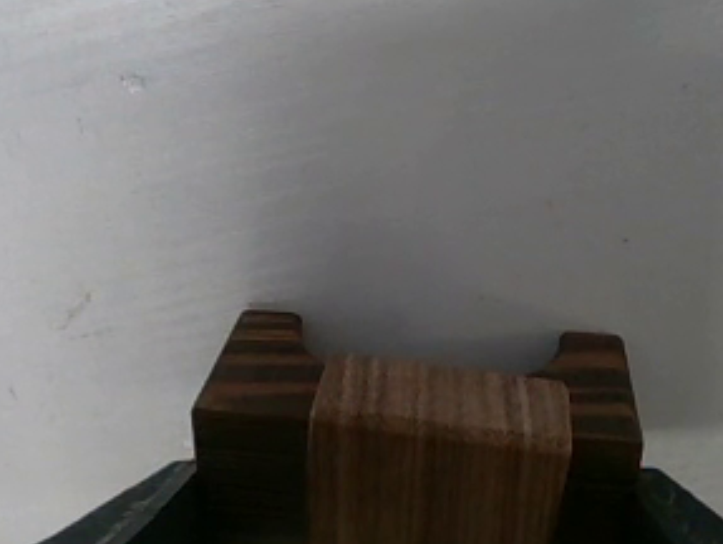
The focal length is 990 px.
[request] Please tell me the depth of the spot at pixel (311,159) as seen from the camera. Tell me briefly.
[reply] Around 5.7 in.
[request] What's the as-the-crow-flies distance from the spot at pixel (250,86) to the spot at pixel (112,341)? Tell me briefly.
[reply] 1.9 in or so.
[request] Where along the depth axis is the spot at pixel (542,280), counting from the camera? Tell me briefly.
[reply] Approximately 5.8 in.
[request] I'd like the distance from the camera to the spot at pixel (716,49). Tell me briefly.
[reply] Somewhere near 5.1 in.
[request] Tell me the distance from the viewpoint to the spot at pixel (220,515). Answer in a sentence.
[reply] It's roughly 5.4 in from the lens.
